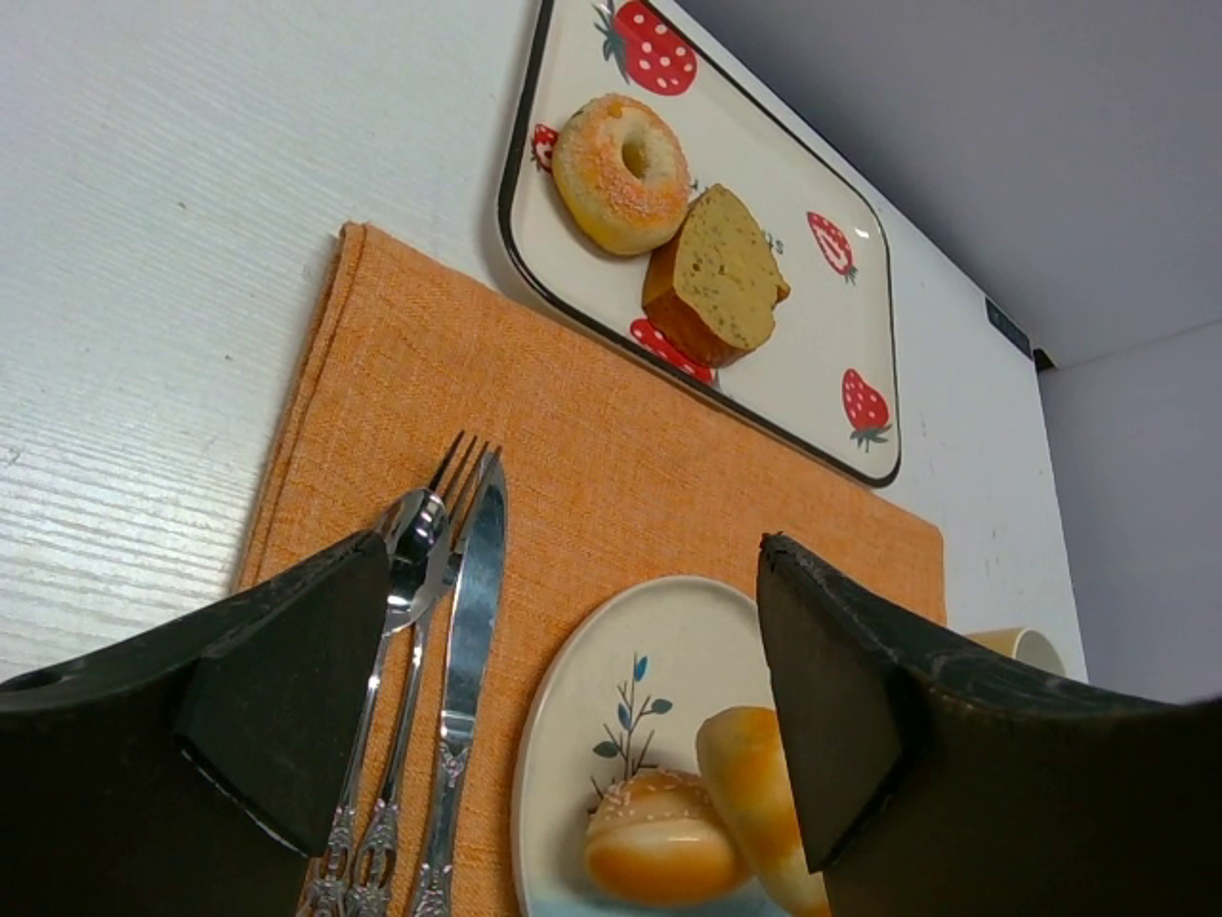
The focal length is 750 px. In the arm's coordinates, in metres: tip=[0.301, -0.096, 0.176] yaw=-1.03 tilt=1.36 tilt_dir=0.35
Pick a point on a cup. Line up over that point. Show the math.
Cup: pixel (1028, 644)
Spot straight below the gripper: (287, 647)
Gap right in the image ≈ 0.359 m
Gap up in the image ≈ 0.027 m
Image right, in the arm's axes = (cos(yaw), sin(yaw)) = (cos(-1.03), sin(-1.03)) = (0.515, -0.857)
Image up, in the arm's axes = (-sin(yaw), cos(yaw)) = (0.857, 0.515)
Move = gap right × image right + gap up × image up = 0.359 × (0.515, -0.857) + 0.027 × (0.857, 0.515) = (0.208, -0.294) m
Goal = tip + move = (0.301, -0.096) + (0.208, -0.294) = (0.509, -0.390) m
Distance to move = √(0.208² + (-0.294)²) = 0.360 m
Lined up to begin with (within 0.02 m)? 0.360 ≥ 0.02, so no
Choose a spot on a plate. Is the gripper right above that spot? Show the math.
Plate: pixel (816, 386)
Spot straight below the gripper: (287, 647)
Gap right in the image ≈ 0.331 m
Gap up in the image ≈ 0.217 m
Image right, in the arm's axes = (cos(yaw), sin(yaw)) = (cos(-1.03), sin(-1.03)) = (0.515, -0.857)
Image up, in the arm's axes = (-sin(yaw), cos(yaw)) = (0.857, 0.515)
Move = gap right × image right + gap up × image up = 0.331 × (0.515, -0.857) + 0.217 × (0.857, 0.515) = (0.356, -0.172) m
Goal = tip + move = (0.301, -0.096) + (0.356, -0.172) = (0.657, -0.268) m
Distance to move = √(0.356² + (-0.172)²) = 0.395 m
Lined up (within 0.02 m)? 0.395 ≥ 0.02, so no
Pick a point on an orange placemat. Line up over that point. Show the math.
Orange placemat: pixel (638, 482)
Spot straight below the gripper: (287, 647)
Gap right in the image ≈ 0.156 m
Gap up in the image ≈ 0.099 m
Image right, in the arm's axes = (cos(yaw), sin(yaw)) = (cos(-1.03), sin(-1.03)) = (0.515, -0.857)
Image up, in the arm's axes = (-sin(yaw), cos(yaw)) = (0.857, 0.515)
Move = gap right × image right + gap up × image up = 0.156 × (0.515, -0.857) + 0.099 × (0.857, 0.515) = (0.165, -0.083) m
Goal = tip + move = (0.301, -0.096) + (0.165, -0.083) = (0.466, -0.179) m
Distance to move = √(0.165² + (-0.083)²) = 0.185 m
Lined up to begin with (within 0.02 m)? 0.185 ≥ 0.02, so no
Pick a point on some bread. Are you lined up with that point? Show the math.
Bread: pixel (715, 285)
Spot straight below the gripper: (287, 647)
Gap right in the image ≈ 0.200 m
Gap up in the image ≈ 0.228 m
Image right, in the arm's axes = (cos(yaw), sin(yaw)) = (cos(-1.03), sin(-1.03)) = (0.515, -0.857)
Image up, in the arm's axes = (-sin(yaw), cos(yaw)) = (0.857, 0.515)
Move = gap right × image right + gap up × image up = 0.200 × (0.515, -0.857) + 0.228 × (0.857, 0.515) = (0.298, -0.054) m
Goal = tip + move = (0.301, -0.096) + (0.298, -0.054) = (0.599, -0.150) m
Distance to move = √(0.298² + (-0.054)²) = 0.303 m
Lined up (within 0.02 m)? 0.303 ≥ 0.02, so no
